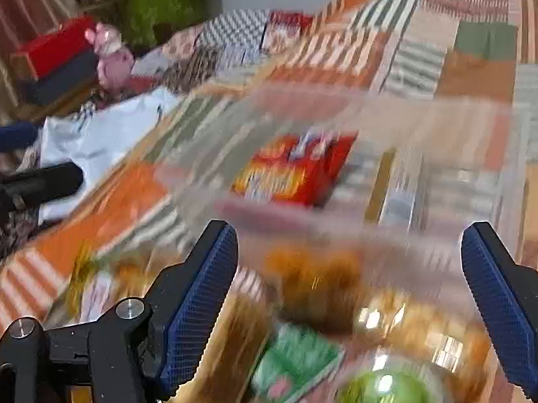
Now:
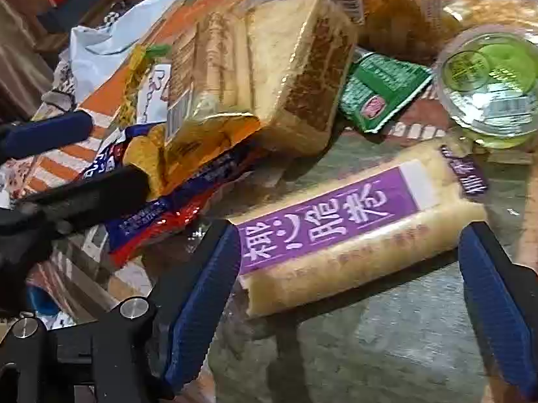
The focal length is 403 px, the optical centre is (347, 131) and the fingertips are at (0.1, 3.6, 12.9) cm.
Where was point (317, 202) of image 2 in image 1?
out of view
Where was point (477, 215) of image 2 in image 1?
out of view
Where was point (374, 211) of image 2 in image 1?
out of view
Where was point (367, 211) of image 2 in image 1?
out of view
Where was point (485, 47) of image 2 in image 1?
[379, 382]
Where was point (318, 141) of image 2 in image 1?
out of view
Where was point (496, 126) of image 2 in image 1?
out of view
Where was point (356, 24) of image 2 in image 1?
[276, 305]
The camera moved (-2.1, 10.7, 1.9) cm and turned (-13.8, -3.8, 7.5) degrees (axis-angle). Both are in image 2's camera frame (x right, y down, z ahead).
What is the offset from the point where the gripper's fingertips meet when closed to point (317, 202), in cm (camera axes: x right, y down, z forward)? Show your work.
In image 1: out of view, so can't triangulate
Depth by eye ≈ 14.5 cm
Right of the camera = (x - centre x) × depth / focal length = (317 - 347) × 14.5 / 403 = -1.1 cm
Down from the camera = (y - centre y) × depth / focal length = (202 - 131) × 14.5 / 403 = 2.6 cm
Offset = (right, down, depth) - fingertips = (-1.1, 2.6, 14.5) - (0.1, 3.6, 12.9) = (-1.2, -1.0, 1.6) cm
Would closing now pinch that exact spot? no
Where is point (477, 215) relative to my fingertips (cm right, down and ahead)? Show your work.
In image 1: out of view, so can't triangulate
Depth by eye ≈ 13.1 cm
Right of the camera ≈ 4.5 cm
Down from the camera ≈ 2.9 cm
Offset = (right, down, depth) - fingertips = (4.5, 2.9, 13.1) - (0.1, 3.6, 12.9) = (4.4, -0.7, 0.2) cm
Would closing now pinch that exact spot? maybe
